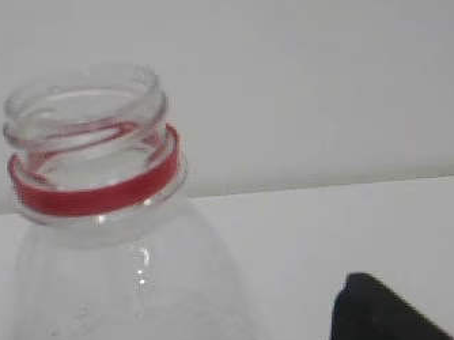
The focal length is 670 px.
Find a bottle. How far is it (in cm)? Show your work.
Location: (129, 308)
Edge pixels: (11, 298), (242, 284)
Apparent span = sqrt((242 - 11)^2 + (298 - 284)^2) = 231 px
True span ≈ 14.5 cm
Depth = focal length * true span / apparent span = 670 * 14.5 / 231 = 42.1 cm
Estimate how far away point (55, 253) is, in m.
0.462
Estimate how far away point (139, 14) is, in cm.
44.9
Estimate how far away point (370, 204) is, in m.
0.463
